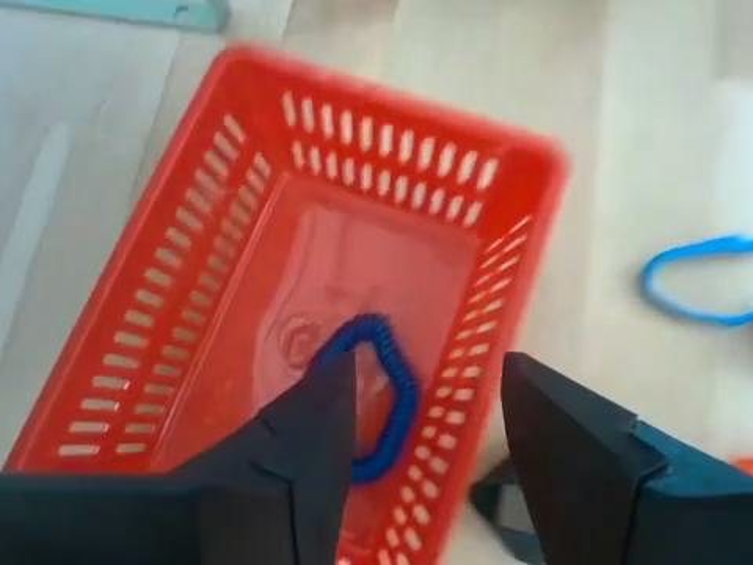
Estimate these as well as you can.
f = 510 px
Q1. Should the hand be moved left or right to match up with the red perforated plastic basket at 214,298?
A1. left

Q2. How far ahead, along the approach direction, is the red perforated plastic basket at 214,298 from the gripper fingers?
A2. 8.2 cm

